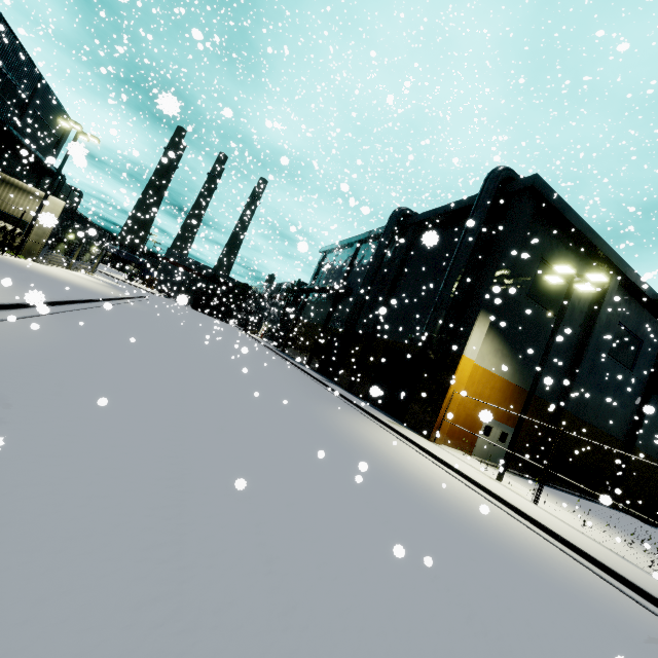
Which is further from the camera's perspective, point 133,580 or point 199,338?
point 199,338

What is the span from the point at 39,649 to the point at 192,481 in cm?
258

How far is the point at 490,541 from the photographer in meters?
7.29

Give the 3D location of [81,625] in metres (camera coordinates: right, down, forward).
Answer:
(-1.70, 2.04, 2.26)

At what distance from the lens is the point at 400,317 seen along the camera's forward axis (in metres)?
25.1

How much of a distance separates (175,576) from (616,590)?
1001cm

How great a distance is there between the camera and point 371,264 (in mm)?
28266

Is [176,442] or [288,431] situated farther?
[288,431]

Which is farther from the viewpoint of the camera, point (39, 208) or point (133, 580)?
point (39, 208)

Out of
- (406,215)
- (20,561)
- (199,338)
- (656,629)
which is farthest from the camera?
(406,215)

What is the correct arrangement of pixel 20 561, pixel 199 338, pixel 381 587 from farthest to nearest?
pixel 199 338 → pixel 381 587 → pixel 20 561

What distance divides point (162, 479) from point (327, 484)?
10.7 feet

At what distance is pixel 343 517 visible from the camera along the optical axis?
17.8ft

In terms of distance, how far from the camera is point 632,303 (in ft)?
81.0

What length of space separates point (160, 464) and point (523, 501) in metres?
12.9

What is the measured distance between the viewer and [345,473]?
768cm

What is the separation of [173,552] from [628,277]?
29.7 m

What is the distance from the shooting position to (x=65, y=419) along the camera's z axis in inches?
188

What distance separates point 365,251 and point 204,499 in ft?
109

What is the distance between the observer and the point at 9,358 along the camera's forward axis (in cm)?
611

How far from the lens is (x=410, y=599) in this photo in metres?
4.04

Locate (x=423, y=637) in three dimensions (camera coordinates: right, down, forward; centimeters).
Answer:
(100, 328, 349)

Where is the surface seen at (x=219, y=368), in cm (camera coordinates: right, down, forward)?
(-471, 170, 1414)
